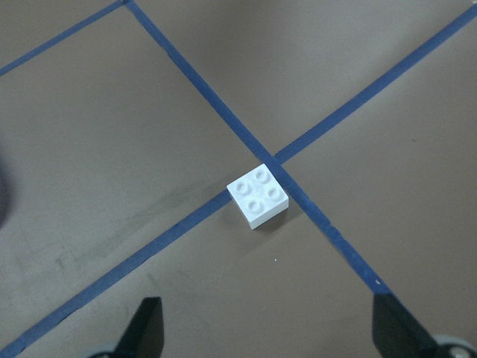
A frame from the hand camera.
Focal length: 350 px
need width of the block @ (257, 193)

About 3.2cm.

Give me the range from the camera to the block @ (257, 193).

About 23.8cm.

